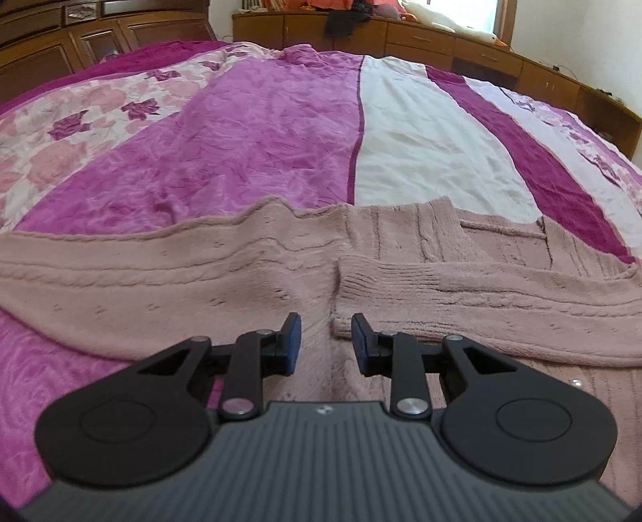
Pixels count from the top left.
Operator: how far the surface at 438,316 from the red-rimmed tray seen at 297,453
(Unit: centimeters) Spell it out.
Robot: Not in frame
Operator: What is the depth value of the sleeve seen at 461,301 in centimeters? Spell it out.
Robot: Twenty-two centimetres
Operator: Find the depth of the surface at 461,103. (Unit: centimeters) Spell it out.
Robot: Seventy-one centimetres
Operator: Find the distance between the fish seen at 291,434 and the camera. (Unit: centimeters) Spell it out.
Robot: No fish in view
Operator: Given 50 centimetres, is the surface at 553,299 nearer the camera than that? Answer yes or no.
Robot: Yes
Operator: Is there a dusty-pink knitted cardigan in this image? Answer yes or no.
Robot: Yes
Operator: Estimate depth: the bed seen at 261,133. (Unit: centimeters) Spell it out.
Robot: Forty-two centimetres
